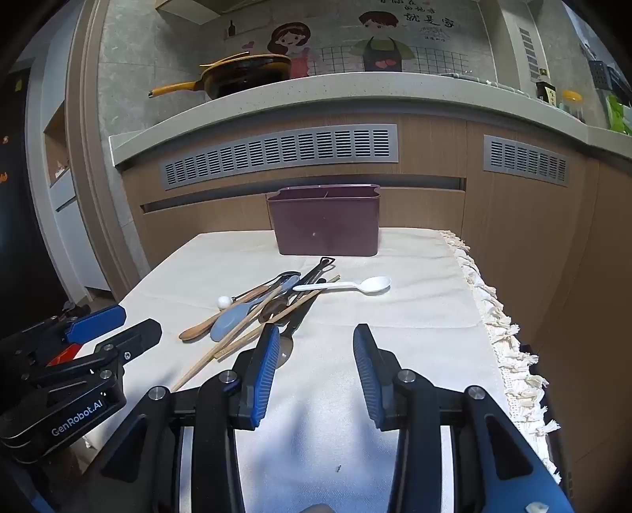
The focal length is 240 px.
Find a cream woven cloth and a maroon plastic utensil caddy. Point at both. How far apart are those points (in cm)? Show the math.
Cream woven cloth: pixel (316, 448), depth ≈ 15.2 cm
Maroon plastic utensil caddy: pixel (315, 219), depth ≈ 38.9 cm
Difference across the image ≈ 21.8 cm
Depth difference = 38.9 − 15.2 = 23.7 cm
Straight-line distance = √(difference across the image² + depth difference²) = √(21.8² + 23.7²) = 32.2 cm
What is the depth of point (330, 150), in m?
0.444
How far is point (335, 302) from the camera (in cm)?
30.9
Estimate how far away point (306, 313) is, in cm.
29.5
